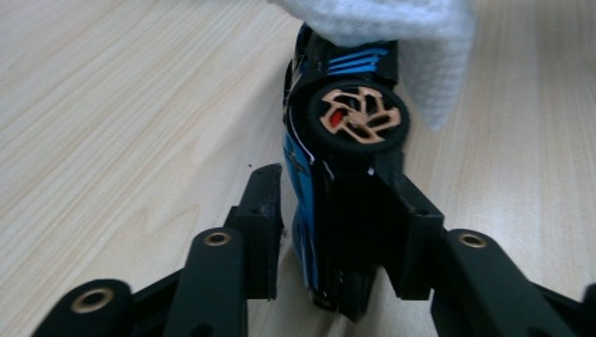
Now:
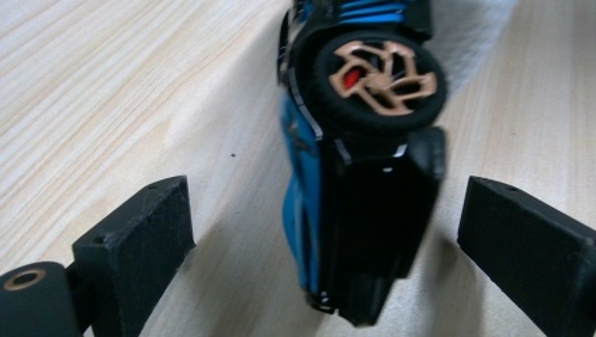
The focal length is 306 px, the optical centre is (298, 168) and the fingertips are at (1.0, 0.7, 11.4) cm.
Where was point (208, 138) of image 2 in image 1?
[229, 153]
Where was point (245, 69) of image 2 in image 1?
[256, 96]
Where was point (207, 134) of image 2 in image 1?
[227, 150]
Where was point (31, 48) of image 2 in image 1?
[80, 93]
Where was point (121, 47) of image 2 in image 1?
[152, 86]
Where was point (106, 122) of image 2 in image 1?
[143, 146]
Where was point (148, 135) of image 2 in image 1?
[178, 154]
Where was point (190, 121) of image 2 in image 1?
[212, 141]
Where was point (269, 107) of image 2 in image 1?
[277, 126]
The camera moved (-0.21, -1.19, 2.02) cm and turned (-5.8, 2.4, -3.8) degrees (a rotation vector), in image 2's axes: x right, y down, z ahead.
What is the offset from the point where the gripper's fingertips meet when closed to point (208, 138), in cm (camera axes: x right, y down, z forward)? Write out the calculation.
Same point in image 1: (229, 153)
Lens distortion: small
Without the rotation = (229, 153) rotated by (5.8, -2.4, 3.8) degrees = (217, 116)
Disparity in y = 116 - 138 = -22 px
Pixels from centre = 116 - 168 = -52 px
Depth = (focal length * move down - pixels from centre * move ahead) / disparity = (306 * (-1.19) - (-52) * 2.02) / (-22) = (-364.14 - (-105.04)) / (-22) = -259.1 / (-22) = 11.8 cm
Right of the camera = (x - centre x) * depth / focal length = (208 - 298) * 11.8 / 306 = -3.5 cm
Down from the camera = (y - centre y) * depth / focal length = (138 - 168) * 11.8 / 306 = -1.2 cm
Offset = (right, down, depth) - fingertips = (-3.5, -1.2, 11.8) - (1.0, 0.7, 11.4) = (-4.5, -1.9, 0.4) cm
Is that point where the fingertips would close? maybe
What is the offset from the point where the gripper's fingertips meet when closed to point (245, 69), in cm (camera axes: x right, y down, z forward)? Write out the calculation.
Same point in image 1: (256, 96)
Lens distortion: small
Without the rotation = (256, 96) rotated by (5.8, -2.4, 3.8) degrees = (247, 59)
Disparity in y = 59 - 69 = -10 px
Pixels from centre = 59 - 168 = -109 px
Depth = (focal length * move down - pixels from centre * move ahead) / disparity = (306 * (-1.19) - (-109) * 2.02) / (-10) = (-364.14 - (-220.18)) / (-10) = -143.96 / (-10) = 14.4 cm
Right of the camera = (x - centre x) * depth / focal length = (245 - 298) * 14.4 / 306 = -2.5 cm
Down from the camera = (y - centre y) * depth / focal length = (69 - 168) * 14.4 / 306 = -4.7 cm
Offset = (right, down, depth) - fingertips = (-2.5, -4.7, 14.4) - (1.0, 0.7, 11.4) = (-3.5, -5.4, 3.0) cm
Is that point where the fingertips would close? no
